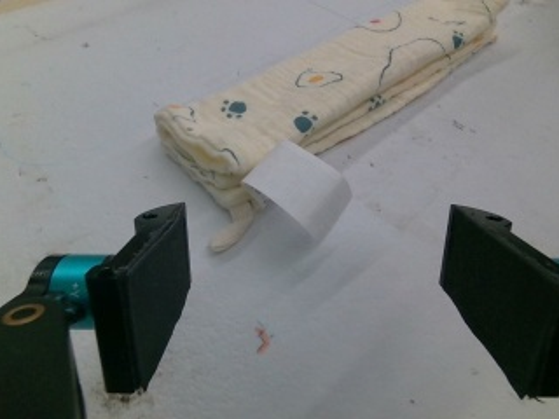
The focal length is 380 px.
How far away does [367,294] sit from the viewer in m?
0.173

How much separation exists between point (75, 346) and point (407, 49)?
256mm

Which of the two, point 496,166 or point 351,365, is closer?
point 351,365

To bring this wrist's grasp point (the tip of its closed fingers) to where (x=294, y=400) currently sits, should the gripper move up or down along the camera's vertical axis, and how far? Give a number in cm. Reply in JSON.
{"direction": "down", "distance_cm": 6.5}

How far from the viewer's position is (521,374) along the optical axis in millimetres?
73

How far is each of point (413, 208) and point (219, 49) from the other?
0.197 m

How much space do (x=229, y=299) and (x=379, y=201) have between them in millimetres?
97

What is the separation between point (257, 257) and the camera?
18.3cm

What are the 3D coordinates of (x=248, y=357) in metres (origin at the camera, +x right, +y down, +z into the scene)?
(-0.012, 0.060, 0.153)

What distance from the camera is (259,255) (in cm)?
18.3

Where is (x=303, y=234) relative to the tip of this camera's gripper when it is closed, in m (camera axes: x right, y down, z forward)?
(0.002, 0.005, 0.078)

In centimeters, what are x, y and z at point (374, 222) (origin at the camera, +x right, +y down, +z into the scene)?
(5.0, 0.7, 19.8)

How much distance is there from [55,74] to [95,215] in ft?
0.469

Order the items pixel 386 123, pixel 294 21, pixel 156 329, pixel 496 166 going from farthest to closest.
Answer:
pixel 294 21 → pixel 386 123 → pixel 496 166 → pixel 156 329

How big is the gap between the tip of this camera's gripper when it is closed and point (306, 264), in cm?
7.0

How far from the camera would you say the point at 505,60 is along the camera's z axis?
30.6 cm

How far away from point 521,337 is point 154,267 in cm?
7.5

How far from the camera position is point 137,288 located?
7.2cm

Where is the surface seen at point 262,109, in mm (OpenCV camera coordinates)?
(-10, -58, 218)

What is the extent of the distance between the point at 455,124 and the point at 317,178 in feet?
0.449

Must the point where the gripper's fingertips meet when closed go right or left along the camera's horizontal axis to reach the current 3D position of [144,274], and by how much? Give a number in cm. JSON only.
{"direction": "left", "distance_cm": 3.6}

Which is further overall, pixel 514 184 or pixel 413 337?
pixel 514 184

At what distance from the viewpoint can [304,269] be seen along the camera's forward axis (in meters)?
0.179

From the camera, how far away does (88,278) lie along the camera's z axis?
68 millimetres

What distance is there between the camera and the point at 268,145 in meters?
0.191

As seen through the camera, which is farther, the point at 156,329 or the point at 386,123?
the point at 386,123

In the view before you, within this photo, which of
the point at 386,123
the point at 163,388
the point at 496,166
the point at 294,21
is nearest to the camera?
the point at 163,388
